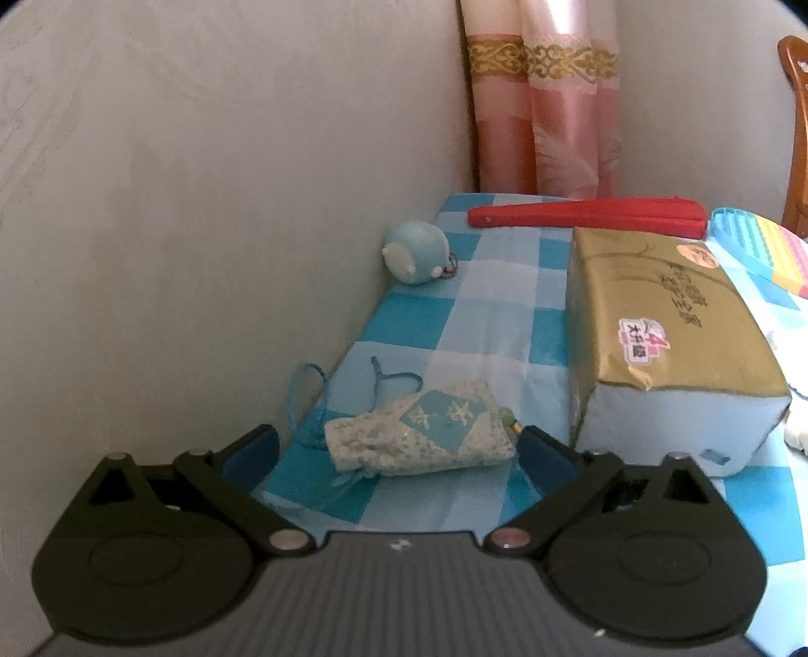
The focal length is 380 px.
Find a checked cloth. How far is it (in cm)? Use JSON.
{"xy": [505, 314], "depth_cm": 24.2}
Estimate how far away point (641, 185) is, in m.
0.868
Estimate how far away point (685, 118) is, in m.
0.683
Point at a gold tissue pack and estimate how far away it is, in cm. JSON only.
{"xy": [662, 329], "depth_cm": 12.1}
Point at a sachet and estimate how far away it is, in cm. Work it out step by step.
Position in the image: (422, 437)
Opposite edges: (329, 454), (503, 417)
Span in pixels = sqrt((503 - 329)^2 + (454 - 417)^2) = 178 px
Real span: about 7.4 cm
Distance = focal length * real span / span in pixels = 380 * 7.4 / 178 = 15.8 cm
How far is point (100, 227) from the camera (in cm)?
7.9
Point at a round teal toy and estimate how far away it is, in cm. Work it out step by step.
Position in the image: (417, 251)
Opposite edges: (384, 261), (449, 243)
Span in pixels = sqrt((449 - 384)^2 + (261 - 243)^2) = 67 px
Real span: about 4.9 cm
Distance = focal length * real span / span in pixels = 380 * 4.9 / 67 = 27.8 cm
